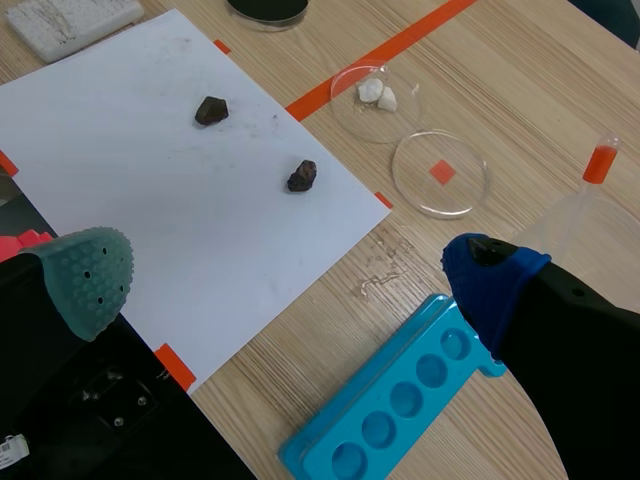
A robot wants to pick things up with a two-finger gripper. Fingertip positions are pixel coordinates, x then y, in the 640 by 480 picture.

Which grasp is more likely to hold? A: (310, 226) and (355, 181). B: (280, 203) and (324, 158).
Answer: B

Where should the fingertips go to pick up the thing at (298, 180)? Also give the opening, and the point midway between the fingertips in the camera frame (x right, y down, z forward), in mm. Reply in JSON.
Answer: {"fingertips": [[286, 166], [321, 195]], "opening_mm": 40, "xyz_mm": [-19, -49, 334]}

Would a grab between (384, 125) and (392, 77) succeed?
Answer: Yes

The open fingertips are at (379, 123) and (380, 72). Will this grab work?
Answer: Yes

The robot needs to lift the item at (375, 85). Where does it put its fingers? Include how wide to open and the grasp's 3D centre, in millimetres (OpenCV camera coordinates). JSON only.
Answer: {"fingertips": [[342, 89], [410, 105]], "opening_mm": 69, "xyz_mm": [49, -136, 380]}

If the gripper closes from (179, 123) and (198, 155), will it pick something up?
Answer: No

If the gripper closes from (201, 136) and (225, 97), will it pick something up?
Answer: Yes

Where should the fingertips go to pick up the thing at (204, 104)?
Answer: [[203, 96], [218, 132]]

